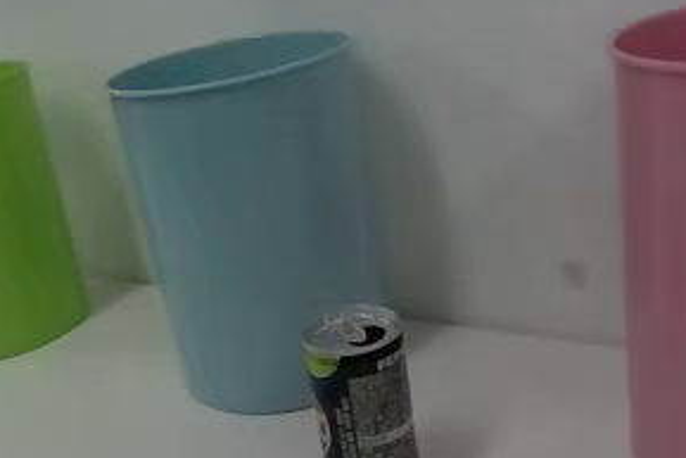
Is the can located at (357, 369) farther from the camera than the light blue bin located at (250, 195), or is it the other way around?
The light blue bin

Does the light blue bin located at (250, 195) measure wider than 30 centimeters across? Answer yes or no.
No

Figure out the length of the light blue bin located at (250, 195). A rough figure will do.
Approximately 26 centimeters

